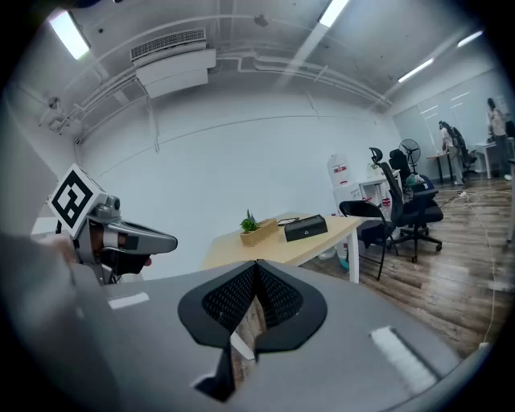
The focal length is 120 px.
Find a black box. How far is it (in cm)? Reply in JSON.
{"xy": [306, 227], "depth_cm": 66.6}
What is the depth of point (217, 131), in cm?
140.8
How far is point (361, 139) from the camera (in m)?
2.084
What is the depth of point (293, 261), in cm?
51.7
